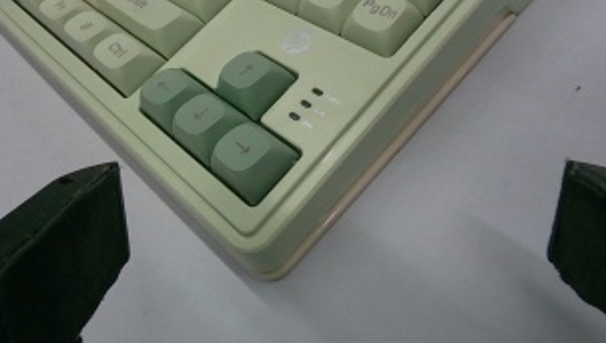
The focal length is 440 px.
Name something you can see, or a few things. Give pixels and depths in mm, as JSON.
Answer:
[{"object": "keyboard", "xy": [175, 27], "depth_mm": 146}]

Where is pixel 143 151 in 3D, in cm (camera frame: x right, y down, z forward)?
(-4.8, -0.6, 13.1)

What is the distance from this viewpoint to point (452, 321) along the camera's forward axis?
0.362 feet

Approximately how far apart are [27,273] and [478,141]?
0.118 metres

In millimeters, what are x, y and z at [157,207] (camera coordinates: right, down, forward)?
(-48, 12, 144)

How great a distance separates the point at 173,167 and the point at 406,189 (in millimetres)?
68

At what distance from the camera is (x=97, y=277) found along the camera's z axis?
0.262ft

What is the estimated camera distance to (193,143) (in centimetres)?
12.0

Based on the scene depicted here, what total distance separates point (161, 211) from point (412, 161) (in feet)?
0.269

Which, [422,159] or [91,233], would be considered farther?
[422,159]

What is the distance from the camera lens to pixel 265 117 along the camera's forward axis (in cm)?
12.3

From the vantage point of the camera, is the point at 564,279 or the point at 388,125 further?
the point at 388,125

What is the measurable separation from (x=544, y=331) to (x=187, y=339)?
3.56 inches

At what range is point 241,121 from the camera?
0.121 meters

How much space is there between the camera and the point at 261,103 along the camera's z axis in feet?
0.407

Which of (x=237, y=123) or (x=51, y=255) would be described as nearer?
(x=51, y=255)

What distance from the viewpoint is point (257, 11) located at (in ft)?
0.477

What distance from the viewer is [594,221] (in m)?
0.075
